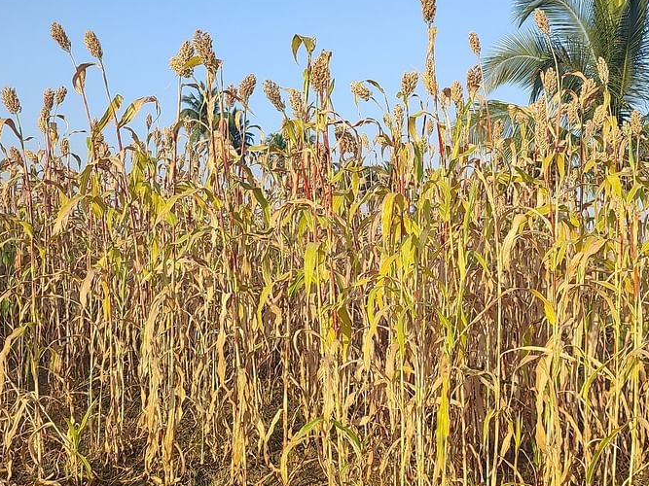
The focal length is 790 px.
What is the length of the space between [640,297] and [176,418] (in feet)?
4.37

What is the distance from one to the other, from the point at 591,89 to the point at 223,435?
1.58 m

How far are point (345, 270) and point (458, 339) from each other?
61 cm

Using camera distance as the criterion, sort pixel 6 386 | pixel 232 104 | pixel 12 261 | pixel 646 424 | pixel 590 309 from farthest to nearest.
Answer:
pixel 12 261
pixel 6 386
pixel 232 104
pixel 590 309
pixel 646 424

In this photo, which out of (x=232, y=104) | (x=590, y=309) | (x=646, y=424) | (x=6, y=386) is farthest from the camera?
(x=6, y=386)

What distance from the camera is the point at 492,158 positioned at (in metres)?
2.25

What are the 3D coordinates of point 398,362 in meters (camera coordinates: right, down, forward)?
(0.17, 0.27, 1.77)

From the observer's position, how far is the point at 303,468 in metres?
2.36

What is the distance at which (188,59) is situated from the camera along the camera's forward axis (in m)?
2.13

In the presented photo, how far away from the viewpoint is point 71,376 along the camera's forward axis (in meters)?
2.98

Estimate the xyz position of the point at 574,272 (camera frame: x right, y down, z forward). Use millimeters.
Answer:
(560, 66, 1746)

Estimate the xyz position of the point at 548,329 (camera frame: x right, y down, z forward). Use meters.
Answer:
(0.61, 0.23, 2.13)

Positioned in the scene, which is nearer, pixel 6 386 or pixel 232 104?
pixel 232 104

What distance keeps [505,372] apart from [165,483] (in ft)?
3.36

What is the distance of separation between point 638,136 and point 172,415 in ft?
4.91

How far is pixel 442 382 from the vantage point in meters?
1.66

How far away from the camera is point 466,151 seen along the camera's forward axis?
6.79 feet

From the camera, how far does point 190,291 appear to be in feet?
8.12

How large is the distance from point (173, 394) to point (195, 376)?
11 centimetres

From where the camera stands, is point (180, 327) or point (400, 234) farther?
point (180, 327)

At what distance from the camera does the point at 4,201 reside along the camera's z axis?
3.79 meters

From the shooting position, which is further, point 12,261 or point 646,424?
point 12,261

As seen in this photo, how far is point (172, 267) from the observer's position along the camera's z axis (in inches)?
88.3
